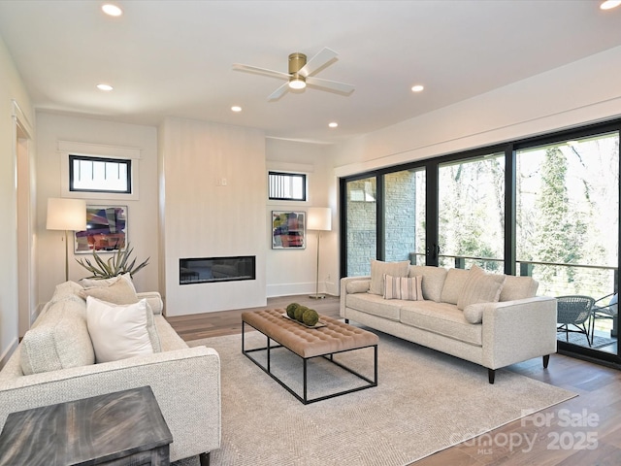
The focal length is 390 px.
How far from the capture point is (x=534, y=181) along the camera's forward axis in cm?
432

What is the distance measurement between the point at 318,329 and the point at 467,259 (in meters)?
2.67

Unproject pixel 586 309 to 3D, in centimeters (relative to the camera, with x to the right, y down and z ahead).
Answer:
(279, 77, 391)

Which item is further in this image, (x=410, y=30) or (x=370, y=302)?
(x=370, y=302)

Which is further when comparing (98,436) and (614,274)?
(614,274)

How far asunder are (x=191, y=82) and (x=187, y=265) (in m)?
2.77

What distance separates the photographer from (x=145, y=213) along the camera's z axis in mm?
6176

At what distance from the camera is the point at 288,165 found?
7.31 m

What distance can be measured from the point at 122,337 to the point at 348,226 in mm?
5576

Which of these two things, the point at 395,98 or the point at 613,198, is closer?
the point at 613,198

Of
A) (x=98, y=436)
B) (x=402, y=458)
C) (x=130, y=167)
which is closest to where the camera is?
(x=98, y=436)

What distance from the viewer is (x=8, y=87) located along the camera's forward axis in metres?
3.51

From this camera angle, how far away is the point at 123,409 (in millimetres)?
1527

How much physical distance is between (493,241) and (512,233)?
299 mm

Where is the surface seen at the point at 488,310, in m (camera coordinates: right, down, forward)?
(1.48, 0.64, 3.22)

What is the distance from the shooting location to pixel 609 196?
370 centimetres

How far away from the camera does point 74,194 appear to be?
5.66 metres

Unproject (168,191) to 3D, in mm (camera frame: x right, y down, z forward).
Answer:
(-2086, -605, 5688)

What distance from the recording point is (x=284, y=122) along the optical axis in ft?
19.5

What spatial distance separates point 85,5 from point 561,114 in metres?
4.24

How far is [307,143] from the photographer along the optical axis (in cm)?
750

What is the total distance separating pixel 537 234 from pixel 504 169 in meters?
0.86

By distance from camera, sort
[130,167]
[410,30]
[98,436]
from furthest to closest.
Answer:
[130,167] → [410,30] → [98,436]
